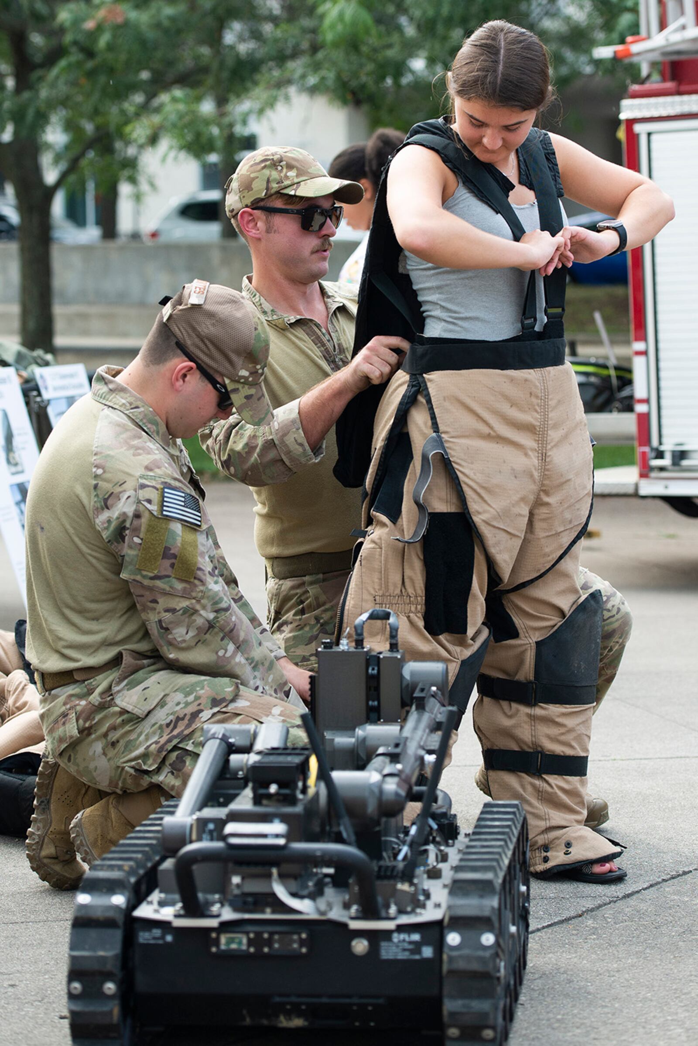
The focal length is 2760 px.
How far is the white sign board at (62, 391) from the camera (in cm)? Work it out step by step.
Edge pixels: (35, 367), (56, 425)
Real span ≈ 31.4 cm
Span in the image = √((56 − 35)² + (425 − 367)²) = 62 px
Depth = focal length × real span / span in the image = 2760 × 31.4 / 62 = 1397.8 cm
